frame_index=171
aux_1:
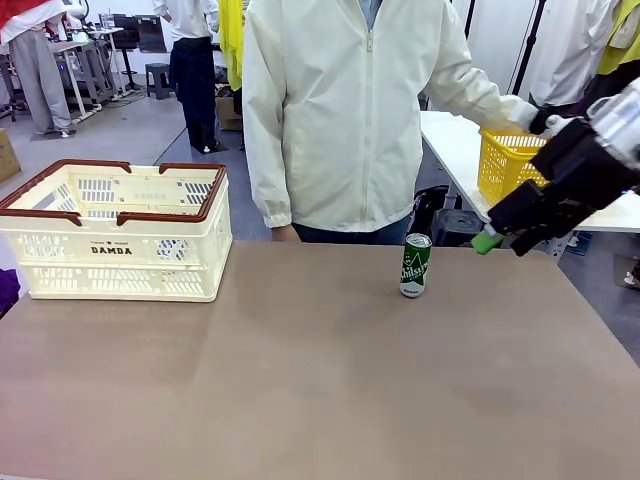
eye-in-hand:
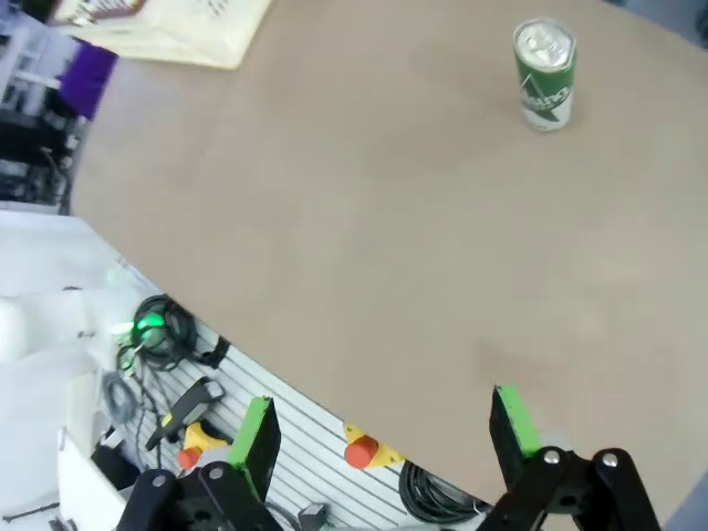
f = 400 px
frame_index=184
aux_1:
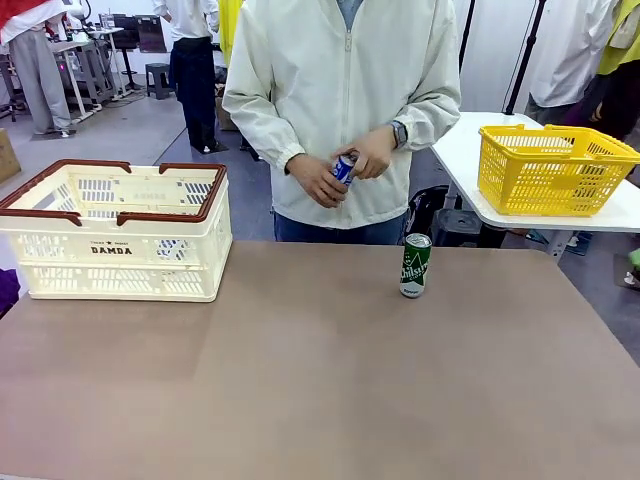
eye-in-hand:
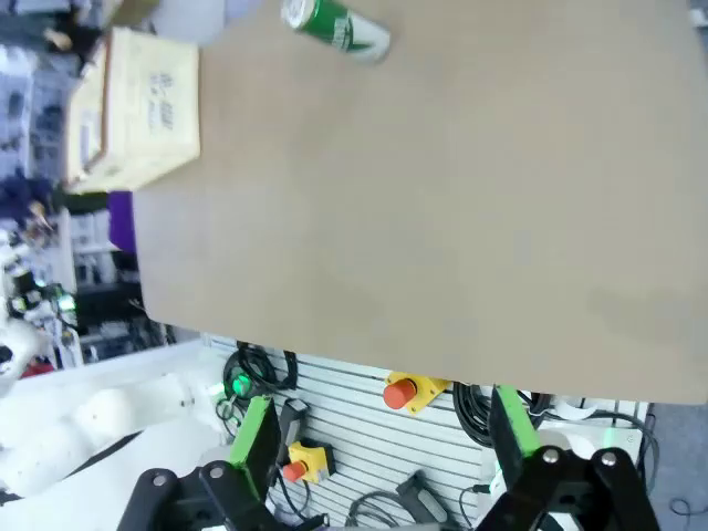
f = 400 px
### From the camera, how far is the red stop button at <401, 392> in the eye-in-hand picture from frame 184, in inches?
21.2

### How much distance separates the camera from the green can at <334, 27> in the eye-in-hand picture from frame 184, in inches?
14.5

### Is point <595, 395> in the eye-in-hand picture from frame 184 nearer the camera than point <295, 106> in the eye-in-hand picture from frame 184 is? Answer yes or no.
yes

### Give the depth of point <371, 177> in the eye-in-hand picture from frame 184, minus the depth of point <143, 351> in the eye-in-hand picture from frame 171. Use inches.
-8.3

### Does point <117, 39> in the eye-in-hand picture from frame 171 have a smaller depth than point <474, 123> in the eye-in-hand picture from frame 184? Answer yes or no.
no

